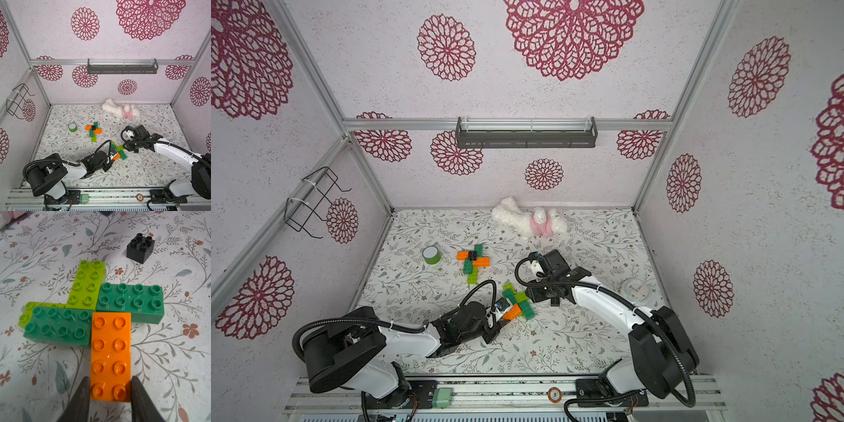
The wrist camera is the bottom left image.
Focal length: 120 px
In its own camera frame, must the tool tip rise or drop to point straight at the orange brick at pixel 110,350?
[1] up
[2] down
[1] up
